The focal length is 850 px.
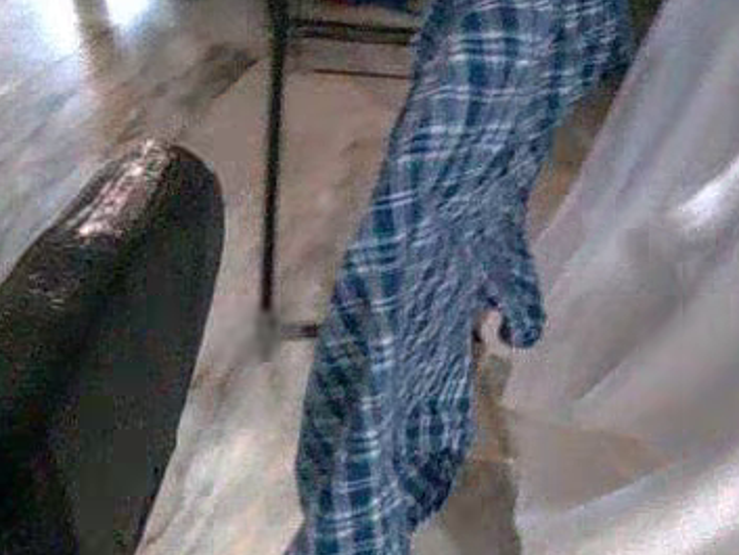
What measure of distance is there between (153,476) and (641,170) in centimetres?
52.4

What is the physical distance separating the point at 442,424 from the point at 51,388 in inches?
19.62

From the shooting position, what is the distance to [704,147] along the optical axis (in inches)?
20.98

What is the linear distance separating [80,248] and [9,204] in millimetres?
1310

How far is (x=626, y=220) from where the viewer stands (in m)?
0.58

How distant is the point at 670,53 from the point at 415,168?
262mm

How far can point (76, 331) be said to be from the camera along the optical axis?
0.07 metres

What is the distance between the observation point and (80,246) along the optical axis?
0.07 meters

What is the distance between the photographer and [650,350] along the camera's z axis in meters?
0.59

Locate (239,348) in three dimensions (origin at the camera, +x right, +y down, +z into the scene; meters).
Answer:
(-0.168, 0.090, 1.135)

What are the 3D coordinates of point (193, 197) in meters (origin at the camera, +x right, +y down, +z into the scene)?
(-0.019, -0.009, 0.092)

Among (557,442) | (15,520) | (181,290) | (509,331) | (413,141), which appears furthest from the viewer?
(557,442)

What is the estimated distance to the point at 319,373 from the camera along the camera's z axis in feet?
1.39

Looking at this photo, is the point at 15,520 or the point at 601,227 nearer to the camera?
the point at 15,520

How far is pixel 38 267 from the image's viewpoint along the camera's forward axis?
72mm

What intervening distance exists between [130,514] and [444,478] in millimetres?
494

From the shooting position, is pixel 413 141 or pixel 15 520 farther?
pixel 413 141

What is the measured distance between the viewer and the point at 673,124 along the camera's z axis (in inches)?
21.24

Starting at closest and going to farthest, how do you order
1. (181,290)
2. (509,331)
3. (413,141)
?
(181,290)
(413,141)
(509,331)

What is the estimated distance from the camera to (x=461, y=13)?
1.203 ft

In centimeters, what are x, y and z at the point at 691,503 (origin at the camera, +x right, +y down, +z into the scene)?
(21.7, 15.1, 57.8)
